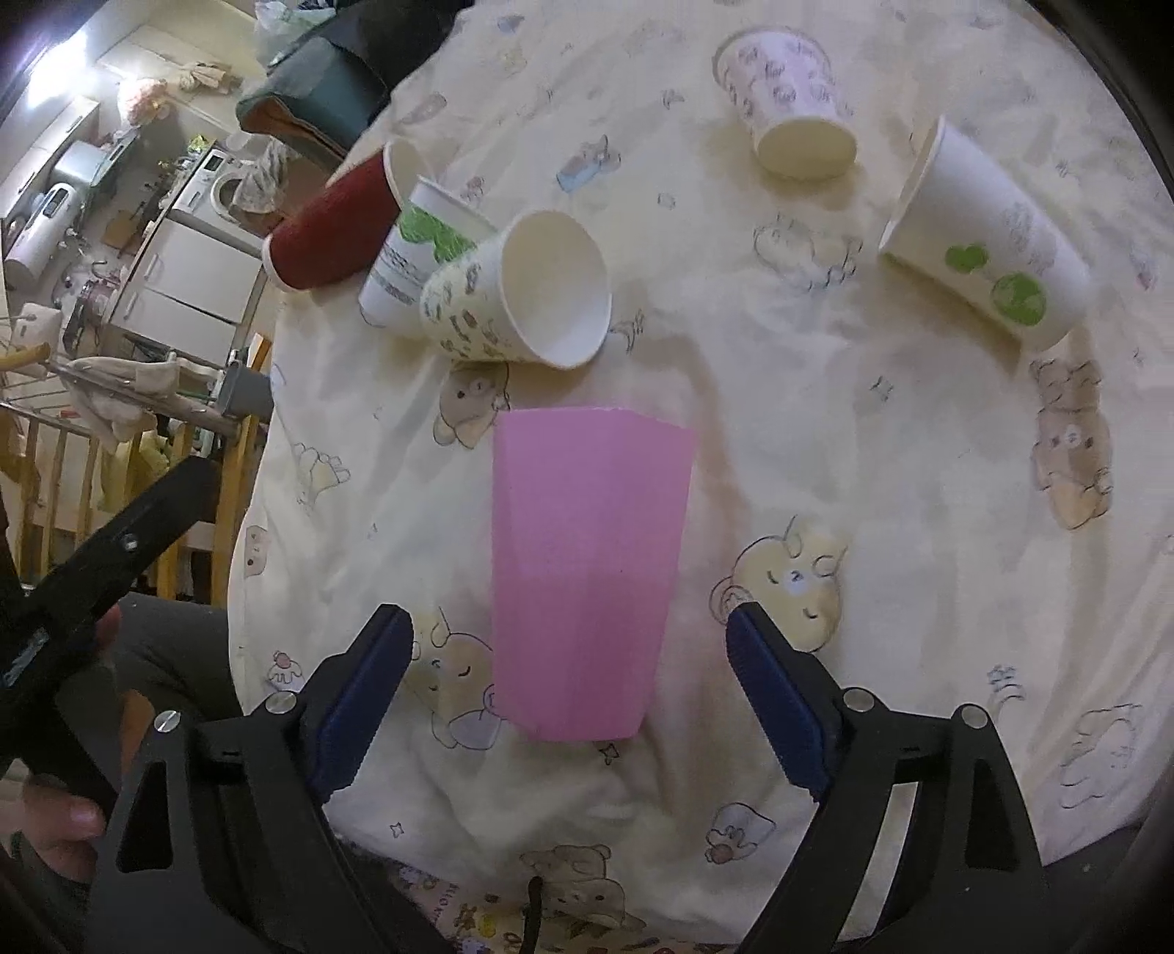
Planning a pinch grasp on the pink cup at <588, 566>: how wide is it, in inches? About 2.1 inches
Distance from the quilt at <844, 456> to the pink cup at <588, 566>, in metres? About 0.103 metres
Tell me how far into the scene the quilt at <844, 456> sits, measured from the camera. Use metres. About 0.142 metres
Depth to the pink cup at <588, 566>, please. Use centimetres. About 11.9 centimetres
